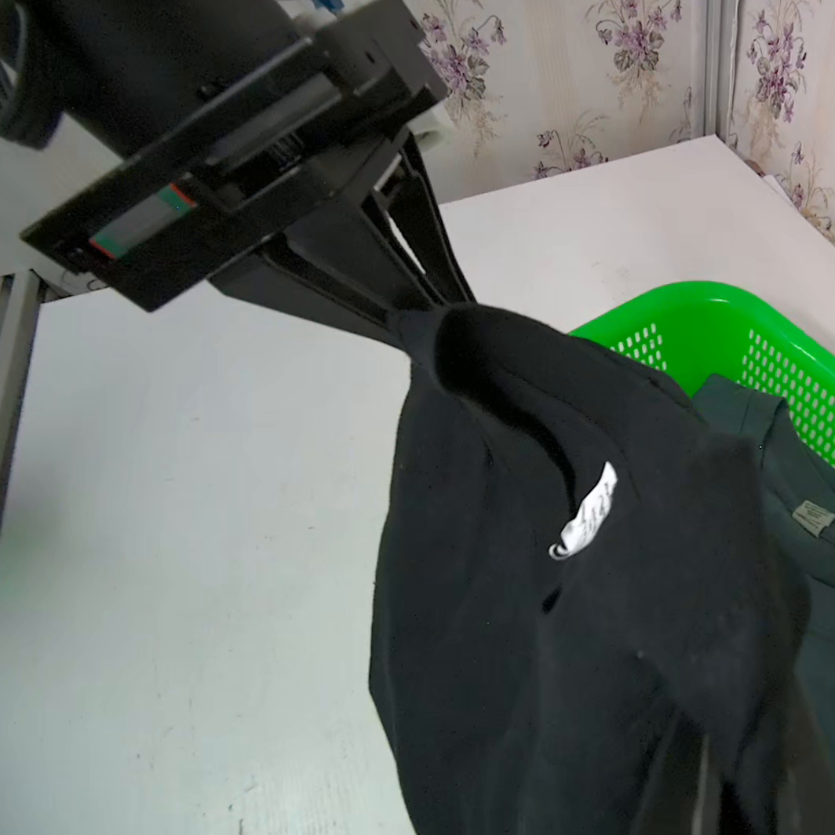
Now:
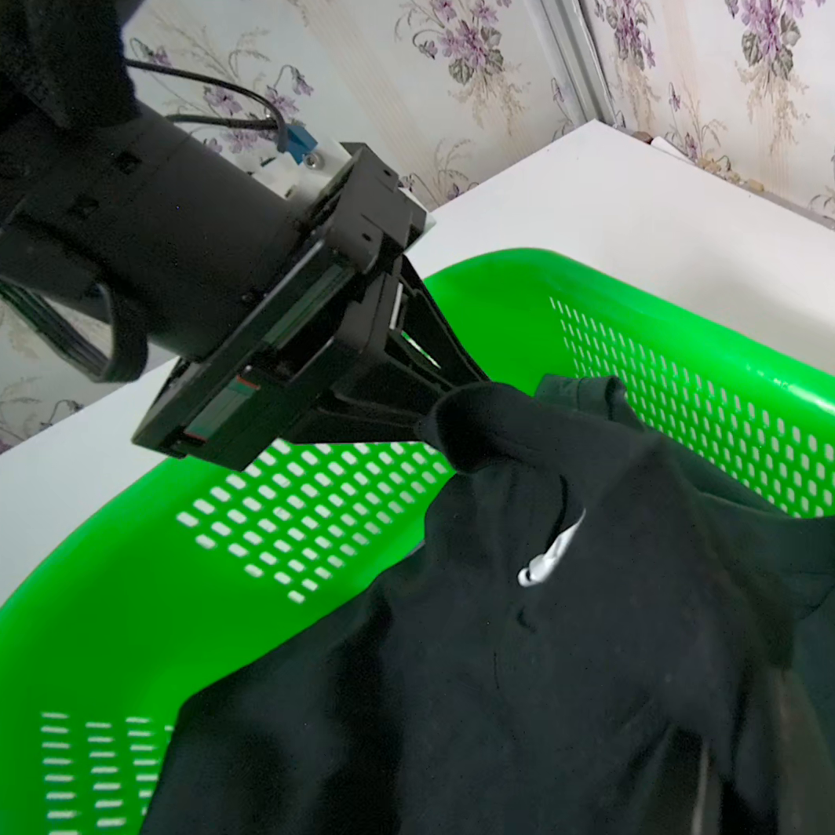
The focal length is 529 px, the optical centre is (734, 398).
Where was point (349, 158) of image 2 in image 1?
moved
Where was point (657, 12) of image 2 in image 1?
[811, 88]
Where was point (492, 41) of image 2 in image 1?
[655, 44]
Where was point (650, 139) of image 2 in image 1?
[762, 172]
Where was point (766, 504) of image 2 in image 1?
out of view
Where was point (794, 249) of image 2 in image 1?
out of view
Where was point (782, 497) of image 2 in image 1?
out of view
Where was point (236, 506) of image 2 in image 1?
hidden
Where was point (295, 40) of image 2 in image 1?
out of view
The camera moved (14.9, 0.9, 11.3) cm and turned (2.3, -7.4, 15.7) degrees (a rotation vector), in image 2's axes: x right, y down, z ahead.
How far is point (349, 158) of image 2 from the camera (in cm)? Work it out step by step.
In image 1: it moved, so can't triangulate
Estimated depth ≈ 18.9 cm
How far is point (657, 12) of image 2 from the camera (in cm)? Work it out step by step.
In image 1: (811, 88)
Lens distortion: small, but non-square pixels can throw off triangulation
Estimated depth ≈ 49.0 cm
